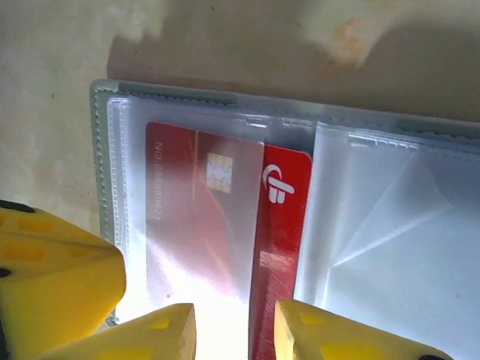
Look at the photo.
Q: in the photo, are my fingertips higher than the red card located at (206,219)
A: No.
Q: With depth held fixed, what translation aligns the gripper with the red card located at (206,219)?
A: Move the gripper 0.9 cm to the left and 0.9 cm up.
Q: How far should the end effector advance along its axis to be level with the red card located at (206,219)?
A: Estimated 3.1 cm.
